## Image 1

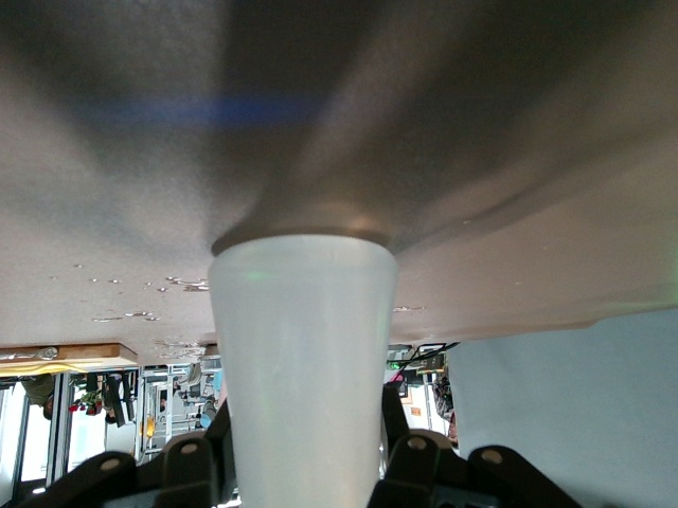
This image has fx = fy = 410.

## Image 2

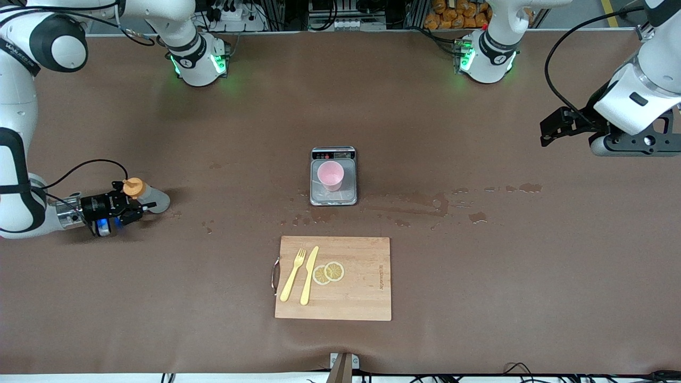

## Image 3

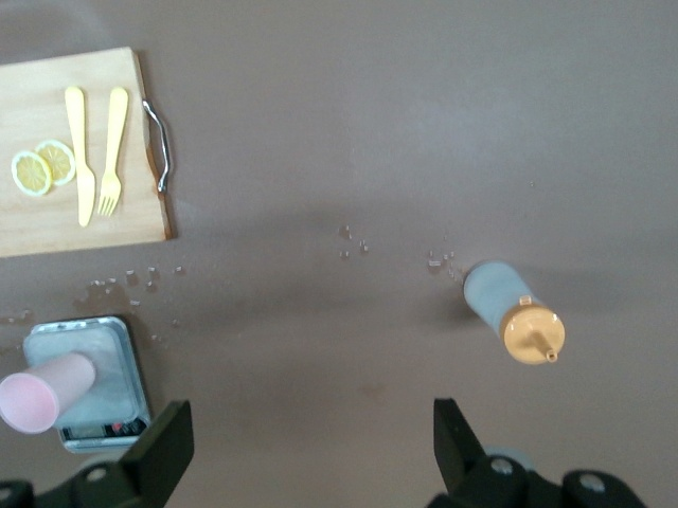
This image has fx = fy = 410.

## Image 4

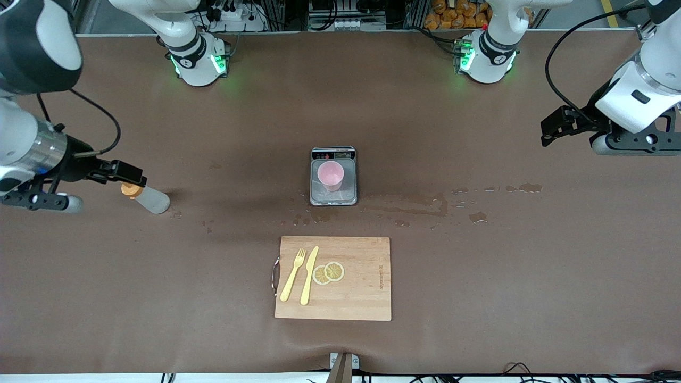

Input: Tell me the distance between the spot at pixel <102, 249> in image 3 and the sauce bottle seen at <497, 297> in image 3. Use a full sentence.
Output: In the real scene, the spot at pixel <102, 249> in image 3 and the sauce bottle seen at <497, 297> in image 3 are separated by 51.8 cm, point to point.
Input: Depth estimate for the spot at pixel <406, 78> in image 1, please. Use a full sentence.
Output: Seen from the camera, the spot at pixel <406, 78> in image 1 lies at a depth of 6.1 cm.
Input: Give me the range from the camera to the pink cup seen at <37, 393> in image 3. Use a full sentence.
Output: Along the camera's viewing axis, the pink cup seen at <37, 393> in image 3 is 47.7 cm out.
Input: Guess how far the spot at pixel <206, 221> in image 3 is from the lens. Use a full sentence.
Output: The z-distance from the camera to the spot at pixel <206, 221> in image 3 is 54.5 cm.
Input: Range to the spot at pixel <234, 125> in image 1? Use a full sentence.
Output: The spot at pixel <234, 125> in image 1 is at a depth of 7.0 cm.
